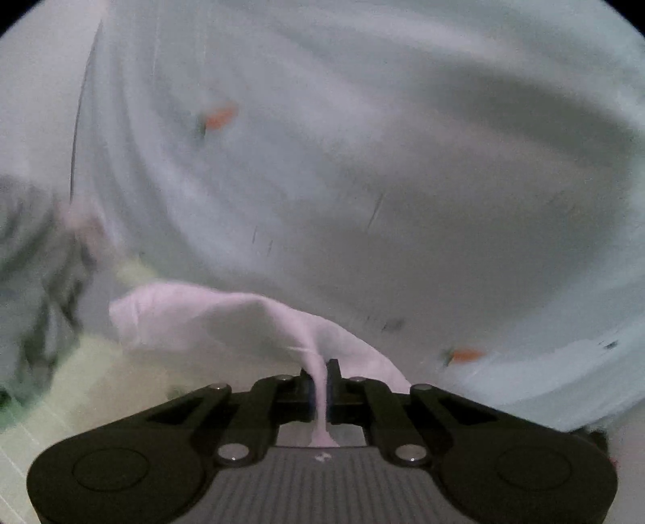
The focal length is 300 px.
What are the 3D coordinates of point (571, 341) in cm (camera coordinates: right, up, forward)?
(37.0, -7.9, 31.6)

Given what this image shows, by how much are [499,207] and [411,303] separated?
0.556 feet

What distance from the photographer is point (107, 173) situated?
0.482 m

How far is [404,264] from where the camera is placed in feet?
1.187

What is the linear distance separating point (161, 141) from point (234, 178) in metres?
0.172

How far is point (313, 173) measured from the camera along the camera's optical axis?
344 mm

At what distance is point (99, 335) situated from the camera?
1.082 ft

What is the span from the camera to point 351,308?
0.421m

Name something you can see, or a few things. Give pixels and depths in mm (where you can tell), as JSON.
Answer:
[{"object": "white garment", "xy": [225, 319]}, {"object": "pale carrot-print blanket", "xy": [363, 161], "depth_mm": 315}]

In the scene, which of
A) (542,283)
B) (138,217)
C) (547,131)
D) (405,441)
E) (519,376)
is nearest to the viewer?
(405,441)

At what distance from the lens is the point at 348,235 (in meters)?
0.371

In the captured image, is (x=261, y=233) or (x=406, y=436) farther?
(x=261, y=233)

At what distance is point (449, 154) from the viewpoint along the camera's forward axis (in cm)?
27.2

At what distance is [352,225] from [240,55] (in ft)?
0.933

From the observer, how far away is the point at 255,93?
1.054ft

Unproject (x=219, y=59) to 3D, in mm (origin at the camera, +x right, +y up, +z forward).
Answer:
(-140, 321, 315)
